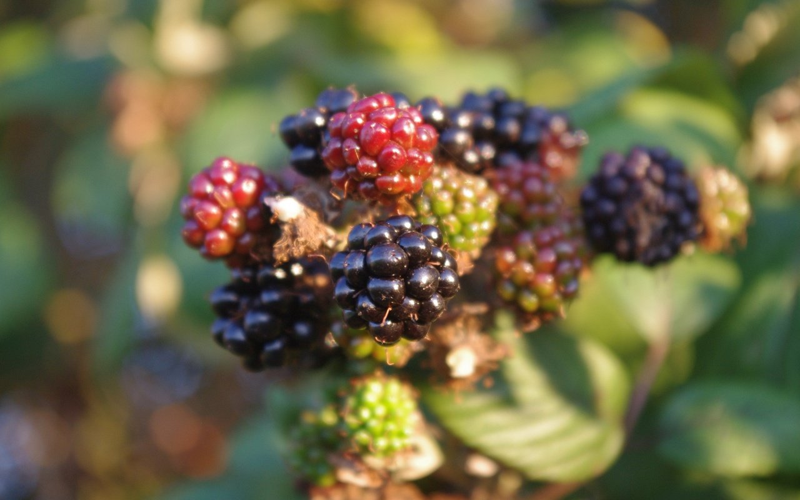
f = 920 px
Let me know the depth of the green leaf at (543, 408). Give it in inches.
5.9in.

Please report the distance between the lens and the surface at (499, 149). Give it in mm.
153mm.

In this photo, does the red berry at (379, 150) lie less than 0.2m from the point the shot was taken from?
Yes.

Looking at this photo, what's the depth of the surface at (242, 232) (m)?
0.135m.

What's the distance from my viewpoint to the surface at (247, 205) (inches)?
5.3in.

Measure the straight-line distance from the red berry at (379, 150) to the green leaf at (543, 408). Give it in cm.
5.5cm.

